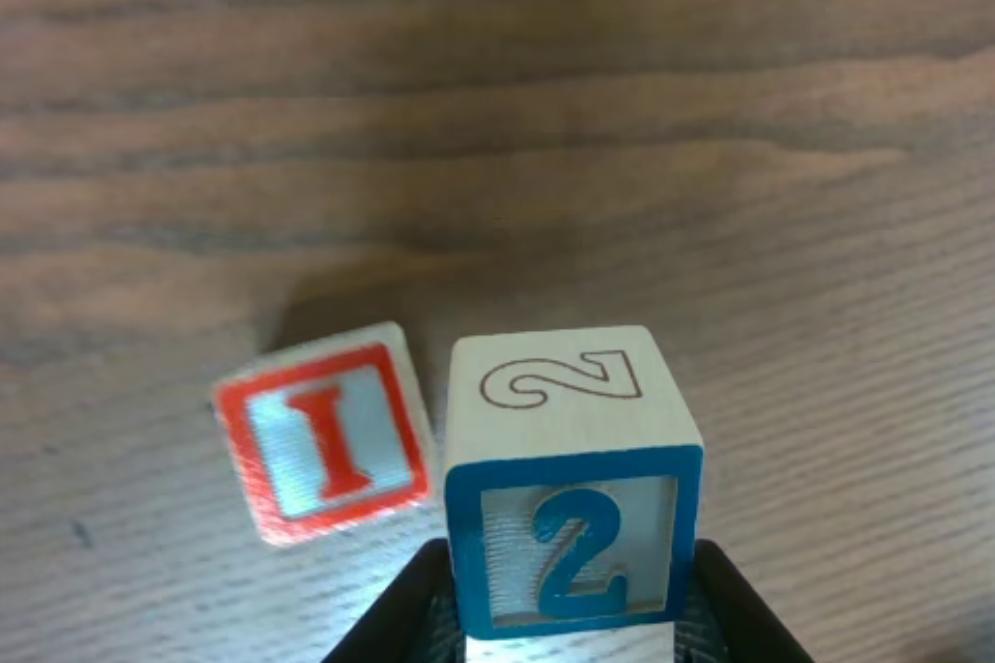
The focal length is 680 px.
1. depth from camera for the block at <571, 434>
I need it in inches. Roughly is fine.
3 in.
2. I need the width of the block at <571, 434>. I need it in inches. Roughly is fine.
1 in.
